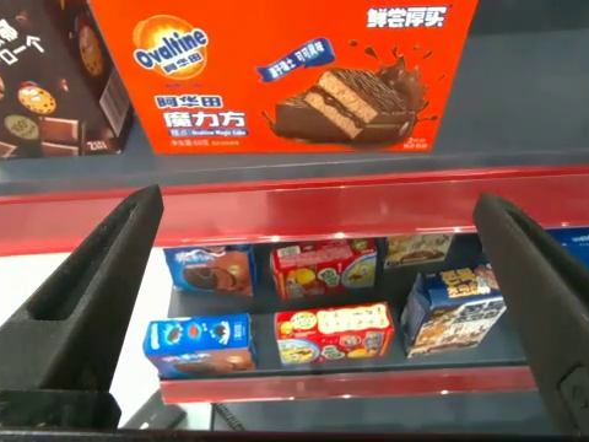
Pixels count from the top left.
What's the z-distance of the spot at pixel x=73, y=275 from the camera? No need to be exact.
about 9 cm
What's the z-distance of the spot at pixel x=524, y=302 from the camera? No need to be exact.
about 10 cm
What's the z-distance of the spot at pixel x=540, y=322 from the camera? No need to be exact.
about 9 cm
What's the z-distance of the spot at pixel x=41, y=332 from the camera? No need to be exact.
about 7 cm
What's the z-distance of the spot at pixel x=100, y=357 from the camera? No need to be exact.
about 8 cm
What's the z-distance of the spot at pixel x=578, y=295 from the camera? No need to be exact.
about 9 cm
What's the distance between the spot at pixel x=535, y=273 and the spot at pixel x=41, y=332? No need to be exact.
about 11 cm
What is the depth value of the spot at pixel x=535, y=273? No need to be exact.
about 9 cm
